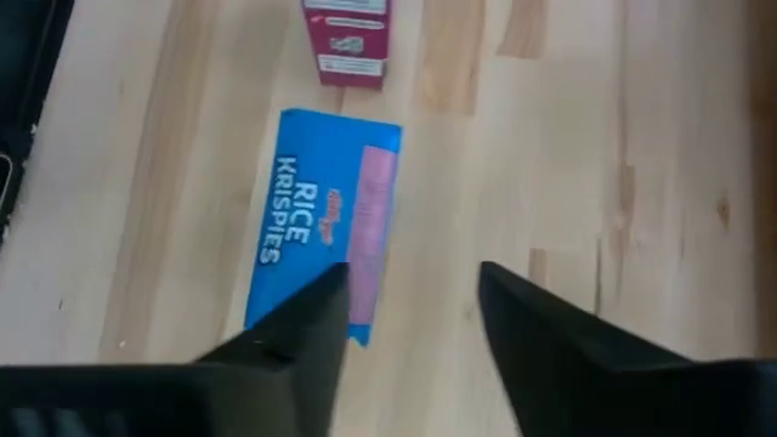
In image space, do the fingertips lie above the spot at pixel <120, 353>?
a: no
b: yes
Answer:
b
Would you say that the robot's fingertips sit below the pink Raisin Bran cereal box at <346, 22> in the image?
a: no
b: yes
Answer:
b
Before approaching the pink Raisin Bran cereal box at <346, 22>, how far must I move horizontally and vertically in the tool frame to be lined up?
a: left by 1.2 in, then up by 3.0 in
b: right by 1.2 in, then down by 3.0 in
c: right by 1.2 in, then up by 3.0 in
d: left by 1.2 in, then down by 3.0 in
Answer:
a
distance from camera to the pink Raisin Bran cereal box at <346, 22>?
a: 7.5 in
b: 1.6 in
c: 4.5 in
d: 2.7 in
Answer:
a
